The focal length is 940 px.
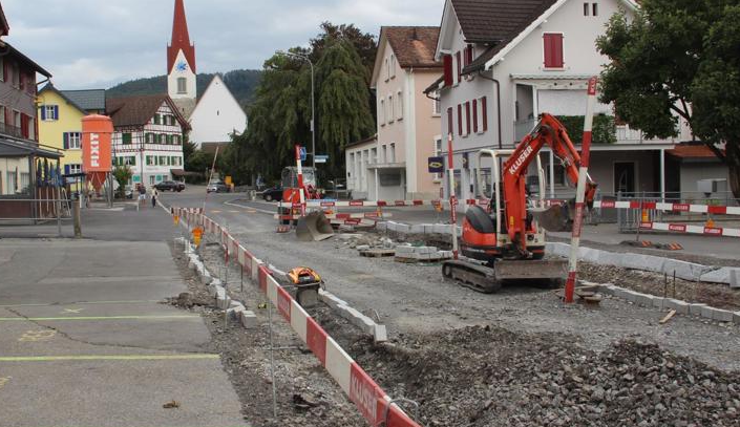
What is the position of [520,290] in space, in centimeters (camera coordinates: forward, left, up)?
(1604, -256, -131)

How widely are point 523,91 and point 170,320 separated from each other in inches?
1286

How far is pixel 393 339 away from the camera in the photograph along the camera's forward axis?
11152mm

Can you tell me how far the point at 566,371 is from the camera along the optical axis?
8351mm

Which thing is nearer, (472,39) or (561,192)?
(561,192)

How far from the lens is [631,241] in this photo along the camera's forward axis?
2377 cm

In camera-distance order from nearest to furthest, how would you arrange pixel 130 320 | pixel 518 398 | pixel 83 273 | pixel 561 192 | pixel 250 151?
pixel 518 398 < pixel 130 320 < pixel 83 273 < pixel 561 192 < pixel 250 151

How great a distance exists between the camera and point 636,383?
25.4 feet

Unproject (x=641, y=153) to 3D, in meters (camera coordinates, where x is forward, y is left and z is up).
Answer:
(42.57, -12.22, 2.68)

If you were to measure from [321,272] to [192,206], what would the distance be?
4058cm

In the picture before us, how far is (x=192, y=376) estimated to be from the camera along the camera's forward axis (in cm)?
902

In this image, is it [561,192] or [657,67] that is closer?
[657,67]

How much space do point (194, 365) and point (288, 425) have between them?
247 centimetres

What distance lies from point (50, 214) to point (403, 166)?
969 inches

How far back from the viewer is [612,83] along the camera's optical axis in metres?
29.8

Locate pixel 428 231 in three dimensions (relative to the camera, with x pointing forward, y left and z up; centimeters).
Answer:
(2767, -173, -53)

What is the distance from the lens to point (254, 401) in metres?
8.05

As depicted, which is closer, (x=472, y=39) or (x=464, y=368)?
(x=464, y=368)

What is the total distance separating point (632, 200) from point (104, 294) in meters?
17.6

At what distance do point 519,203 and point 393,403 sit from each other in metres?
11.7

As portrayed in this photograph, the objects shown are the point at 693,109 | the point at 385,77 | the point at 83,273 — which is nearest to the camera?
the point at 83,273

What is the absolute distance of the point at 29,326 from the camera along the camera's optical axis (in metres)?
12.1

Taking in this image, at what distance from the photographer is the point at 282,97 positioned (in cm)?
7083
